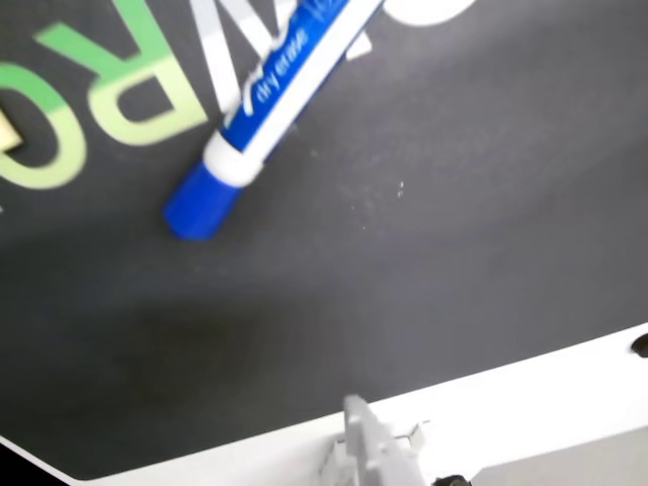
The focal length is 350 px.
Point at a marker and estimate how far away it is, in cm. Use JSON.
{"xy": [322, 27], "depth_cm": 8.6}
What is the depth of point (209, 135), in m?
0.115
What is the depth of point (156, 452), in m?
0.218
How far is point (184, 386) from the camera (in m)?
0.185
